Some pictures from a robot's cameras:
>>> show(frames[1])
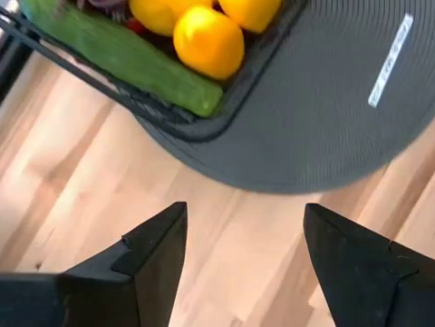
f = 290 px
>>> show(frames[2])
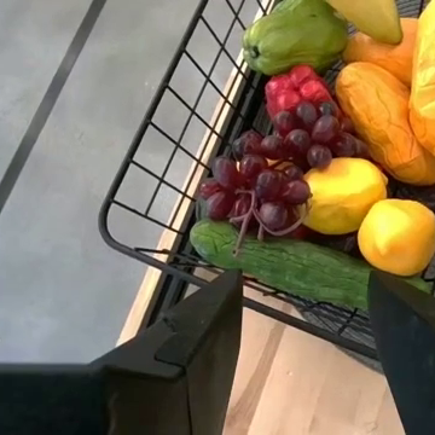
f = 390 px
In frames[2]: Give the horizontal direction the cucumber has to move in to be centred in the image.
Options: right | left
left
